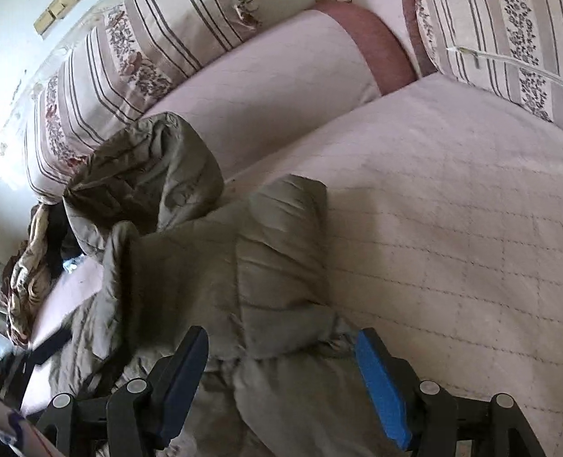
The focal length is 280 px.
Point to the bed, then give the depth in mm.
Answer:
(489, 240), 190 mm

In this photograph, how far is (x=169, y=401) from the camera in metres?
0.064

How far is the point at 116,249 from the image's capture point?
189mm

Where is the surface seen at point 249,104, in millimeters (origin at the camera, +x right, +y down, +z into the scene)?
(-58, -230, 477)

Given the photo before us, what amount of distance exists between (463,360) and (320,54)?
0.517 metres

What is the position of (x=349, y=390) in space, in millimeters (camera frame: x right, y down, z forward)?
(40, 93, 137)

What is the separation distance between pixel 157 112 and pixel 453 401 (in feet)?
2.043

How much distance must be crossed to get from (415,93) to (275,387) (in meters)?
0.511

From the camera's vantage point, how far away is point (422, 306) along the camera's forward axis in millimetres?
187

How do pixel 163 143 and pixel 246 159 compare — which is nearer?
pixel 163 143

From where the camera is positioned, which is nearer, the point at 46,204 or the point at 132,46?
the point at 132,46

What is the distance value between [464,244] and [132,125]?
494 mm

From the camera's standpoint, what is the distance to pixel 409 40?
1.406 ft

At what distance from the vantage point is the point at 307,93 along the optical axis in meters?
0.471

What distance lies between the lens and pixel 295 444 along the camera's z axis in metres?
0.126

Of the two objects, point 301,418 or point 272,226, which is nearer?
point 301,418

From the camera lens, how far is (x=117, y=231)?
0.649ft

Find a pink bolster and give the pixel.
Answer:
(277, 73)

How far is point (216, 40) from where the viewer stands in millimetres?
459
